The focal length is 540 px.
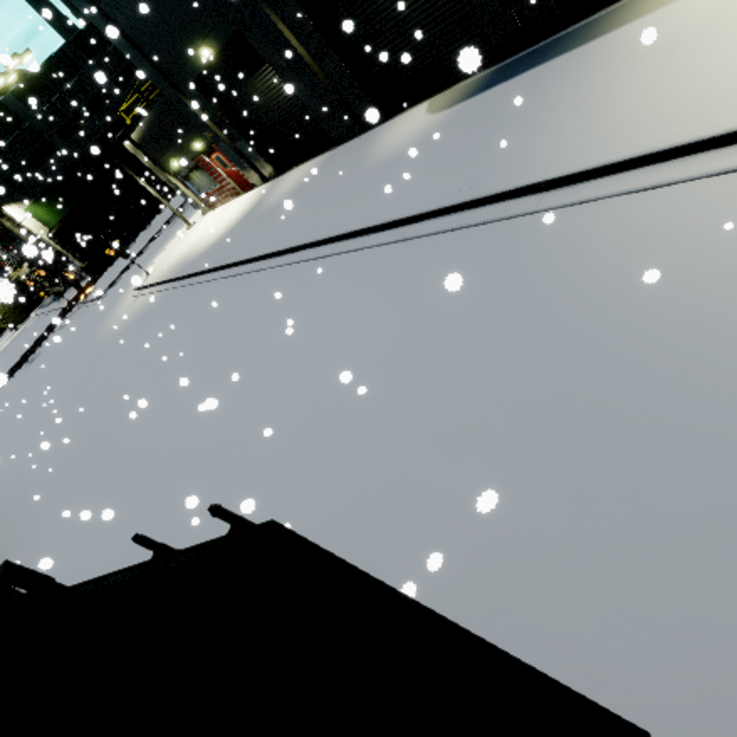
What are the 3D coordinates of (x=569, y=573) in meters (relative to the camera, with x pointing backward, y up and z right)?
(-4.16, -1.69, 1.65)

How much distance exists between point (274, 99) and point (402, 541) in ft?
62.2

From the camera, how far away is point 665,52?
7825 millimetres

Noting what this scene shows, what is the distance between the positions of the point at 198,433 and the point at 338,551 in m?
6.53

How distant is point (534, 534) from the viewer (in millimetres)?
4618

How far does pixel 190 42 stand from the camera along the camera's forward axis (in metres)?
19.9

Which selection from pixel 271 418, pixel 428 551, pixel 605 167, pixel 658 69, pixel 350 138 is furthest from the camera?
pixel 350 138

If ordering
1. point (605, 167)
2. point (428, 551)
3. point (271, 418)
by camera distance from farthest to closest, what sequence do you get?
point (271, 418)
point (605, 167)
point (428, 551)

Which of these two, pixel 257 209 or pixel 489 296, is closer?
pixel 489 296

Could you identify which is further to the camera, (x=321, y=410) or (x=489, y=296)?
(x=321, y=410)

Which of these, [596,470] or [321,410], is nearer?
[596,470]

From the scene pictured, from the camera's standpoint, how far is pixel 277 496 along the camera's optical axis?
26.8 feet

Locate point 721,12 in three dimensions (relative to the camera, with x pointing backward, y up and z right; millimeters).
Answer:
(-7438, 5159, 5129)

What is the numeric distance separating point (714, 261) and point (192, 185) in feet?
97.1

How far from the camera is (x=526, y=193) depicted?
8420mm

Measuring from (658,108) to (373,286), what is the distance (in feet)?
18.2

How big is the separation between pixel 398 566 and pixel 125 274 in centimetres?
4305

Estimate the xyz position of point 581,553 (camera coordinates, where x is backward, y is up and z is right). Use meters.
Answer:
(-4.20, -1.54, 1.77)

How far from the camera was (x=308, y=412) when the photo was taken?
30.1ft

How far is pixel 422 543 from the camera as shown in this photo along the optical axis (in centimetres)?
552

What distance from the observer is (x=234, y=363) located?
13.3m

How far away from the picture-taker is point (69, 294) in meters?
68.4

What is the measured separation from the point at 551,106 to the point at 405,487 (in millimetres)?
7401
